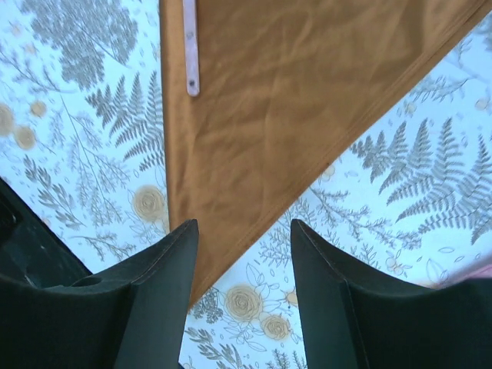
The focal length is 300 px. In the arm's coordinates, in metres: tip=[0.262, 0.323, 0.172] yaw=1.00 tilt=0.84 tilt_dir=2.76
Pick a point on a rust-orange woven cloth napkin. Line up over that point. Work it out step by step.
Rust-orange woven cloth napkin: at (300, 74)
Going straight down, the gripper lands at: (277, 200)
Gap right in the image ≈ 0.020 m
Gap up in the image ≈ 0.120 m
Image right, in the arm's axes = (cos(yaw), sin(yaw)) = (cos(1.00), sin(1.00)) = (0.540, 0.841)
Image up, in the arm's axes = (-sin(yaw), cos(yaw)) = (-0.841, 0.540)
Move = gap right * image right + gap up * image up = 0.020 * (0.540, 0.841) + 0.120 * (-0.841, 0.540) = (-0.090, 0.082) m
Target = tip + move = (0.262, 0.323) + (-0.090, 0.082) = (0.172, 0.405) m
Length of the move = sqrt((-0.090)^2 + 0.082^2) = 0.122 m
Lined up before the move (within 0.02 m)? 0.122 >= 0.02, so no
